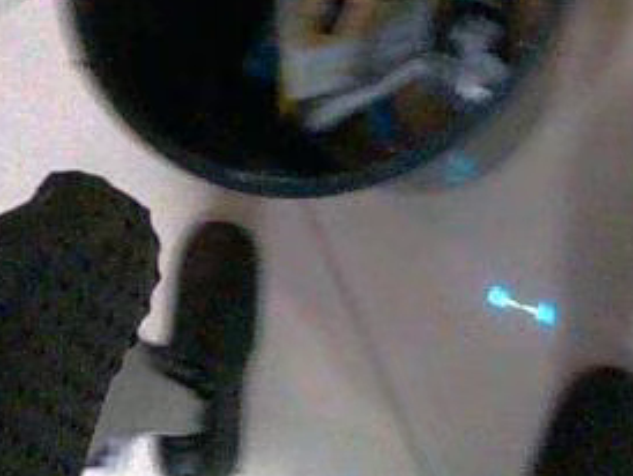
- Tell me how far it is between point x=93, y=77 and point x=19, y=426. (Unit: metres) Return JSON.
- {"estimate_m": 0.411}
- 1.4 metres — is point x=246, y=313 closer than that to the camera? Return JSON.
- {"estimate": true}
- What's the camera depth reading for point x=116, y=241? (Unit: metres) Return JSON.
- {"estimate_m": 0.098}
- So how much further back is point x=264, y=308 than point x=28, y=470, then? (Unit: metres) Return JSON.
- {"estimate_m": 0.609}
- Which one's further back, point x=527, y=382 or point x=93, y=77? Return JSON.
- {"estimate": "point x=527, y=382"}
- What's the z-distance of point x=19, y=426 from the camera? (Unit: metres) Return JSON.
- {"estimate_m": 0.079}
